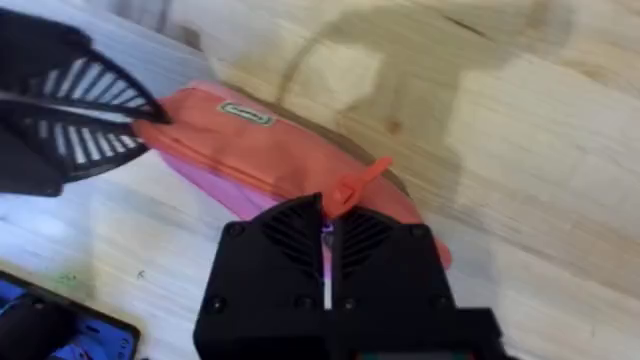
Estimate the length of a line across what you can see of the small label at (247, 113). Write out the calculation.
Actual size ≈ 3.6 cm
Opposite edges: (222, 104), (273, 122)
Size in pixels = √((273 - 222)² + (122 - 104)²) = 54 px
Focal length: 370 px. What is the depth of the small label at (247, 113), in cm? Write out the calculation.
Depth = focal length × actual size / size in pixels = 370 × 3.6 / 54 = 24.7 cm
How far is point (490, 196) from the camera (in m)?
0.291
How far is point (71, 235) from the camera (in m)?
0.348
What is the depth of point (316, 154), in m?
0.212
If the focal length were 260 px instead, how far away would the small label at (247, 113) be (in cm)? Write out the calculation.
Depth = focal length × actual size / size in pixels = 260 × 3.6 / 54 = 17.3 cm
